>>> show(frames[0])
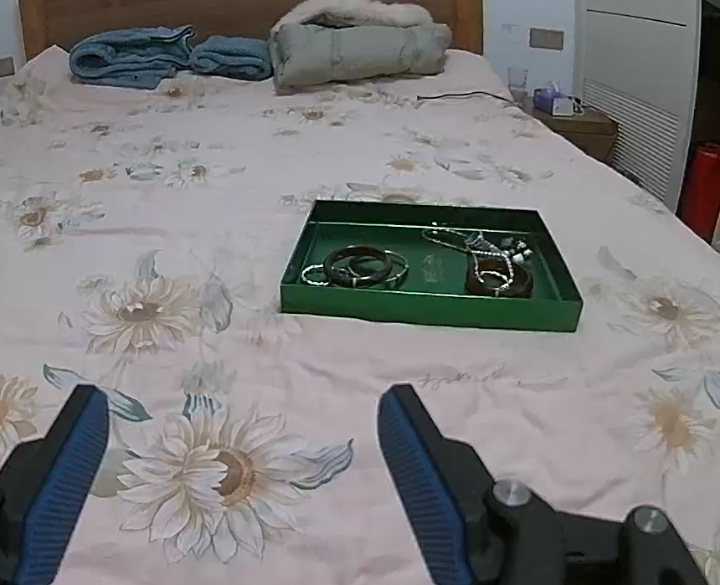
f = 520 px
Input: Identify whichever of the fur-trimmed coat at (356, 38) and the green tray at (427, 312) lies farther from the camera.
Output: The fur-trimmed coat
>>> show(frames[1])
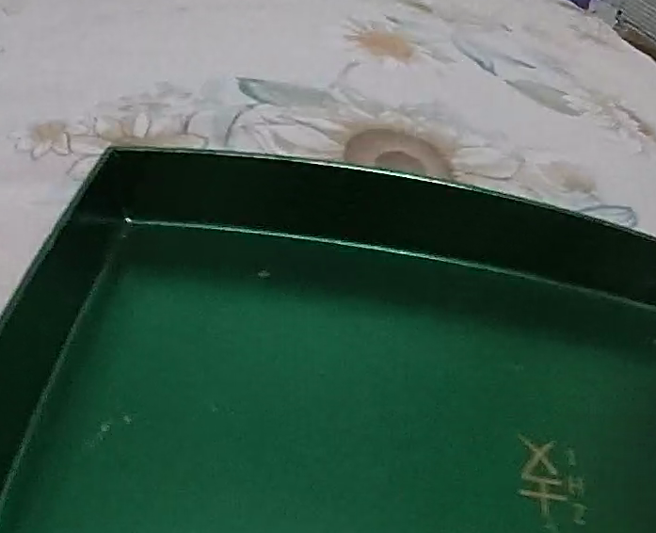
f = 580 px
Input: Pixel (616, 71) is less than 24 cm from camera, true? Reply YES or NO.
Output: NO
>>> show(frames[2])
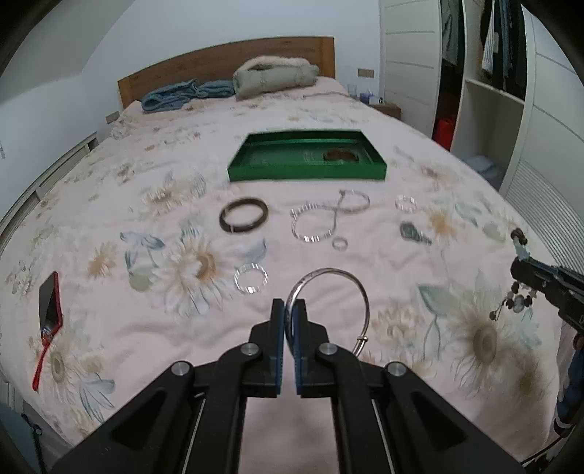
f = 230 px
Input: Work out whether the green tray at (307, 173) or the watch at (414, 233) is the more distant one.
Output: The green tray
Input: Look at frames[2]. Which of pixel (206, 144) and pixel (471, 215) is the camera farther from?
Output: Pixel (206, 144)
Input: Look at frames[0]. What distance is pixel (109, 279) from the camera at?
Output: 52.7 cm
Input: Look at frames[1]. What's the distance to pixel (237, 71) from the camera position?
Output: 33.2 cm
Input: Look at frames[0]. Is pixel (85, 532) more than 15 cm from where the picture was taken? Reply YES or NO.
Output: YES
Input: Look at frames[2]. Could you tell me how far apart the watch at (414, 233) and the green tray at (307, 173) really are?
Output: 21.2 cm
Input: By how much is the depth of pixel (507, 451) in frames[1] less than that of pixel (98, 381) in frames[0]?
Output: 23.1 cm
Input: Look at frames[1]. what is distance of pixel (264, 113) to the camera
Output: 28.4 cm
